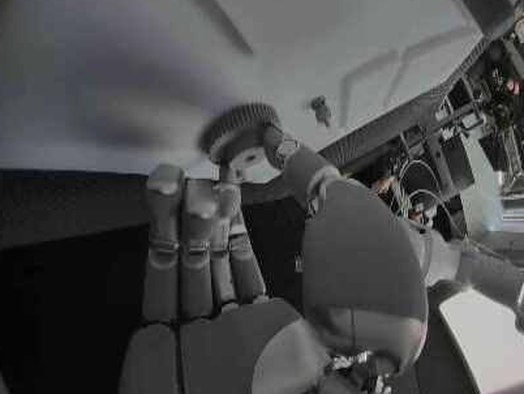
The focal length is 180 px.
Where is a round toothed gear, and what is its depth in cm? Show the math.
Position in the image: (235, 140)
Opposite edges: (213, 161), (273, 108)
Apparent span = √((273 - 213)² + (161 - 108)²) = 80 px
Physical span ≈ 5.5 cm
Depth = focal length · physical span / apparent span = 180 · 5.5 / 80 = 12.4 cm
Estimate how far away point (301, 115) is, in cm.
15.3
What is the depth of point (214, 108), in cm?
9.9
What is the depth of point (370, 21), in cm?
7.0
